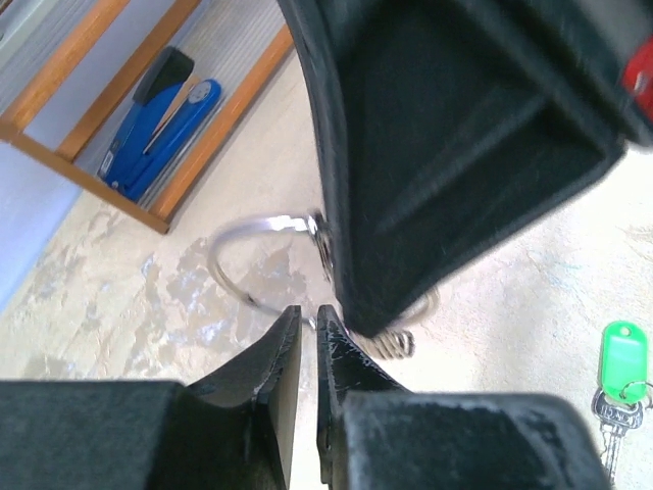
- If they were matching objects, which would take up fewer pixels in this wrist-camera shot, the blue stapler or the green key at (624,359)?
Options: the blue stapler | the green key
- the blue stapler
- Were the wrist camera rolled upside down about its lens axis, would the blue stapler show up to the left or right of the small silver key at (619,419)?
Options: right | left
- right
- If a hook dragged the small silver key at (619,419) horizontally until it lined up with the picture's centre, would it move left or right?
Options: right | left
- left
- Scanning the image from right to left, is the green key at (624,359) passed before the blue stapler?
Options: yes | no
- yes
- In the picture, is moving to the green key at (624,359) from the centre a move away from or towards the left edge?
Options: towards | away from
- away from
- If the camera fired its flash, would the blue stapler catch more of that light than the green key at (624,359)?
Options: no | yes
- no
